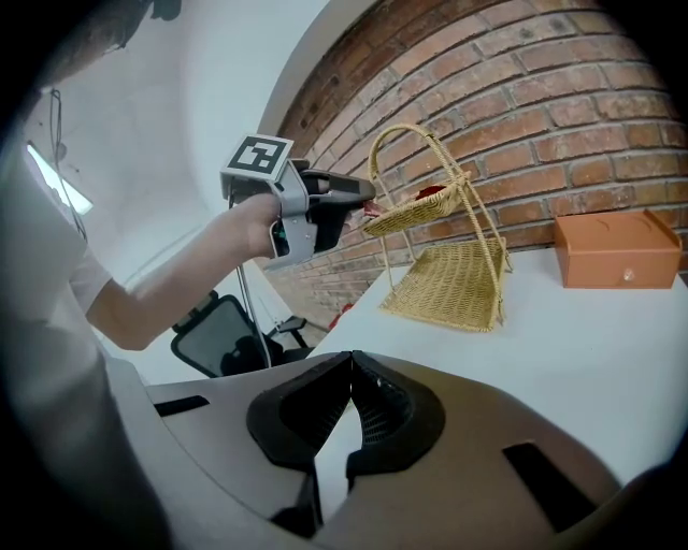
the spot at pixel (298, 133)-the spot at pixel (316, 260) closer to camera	the spot at pixel (298, 133)
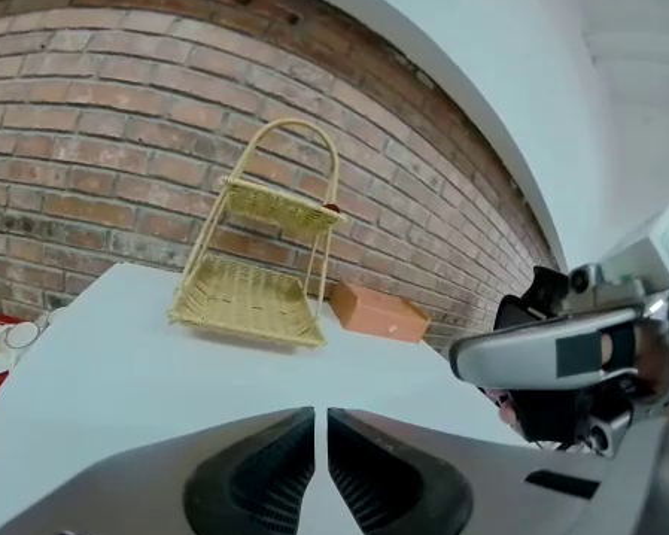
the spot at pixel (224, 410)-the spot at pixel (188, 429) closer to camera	the spot at pixel (188, 429)
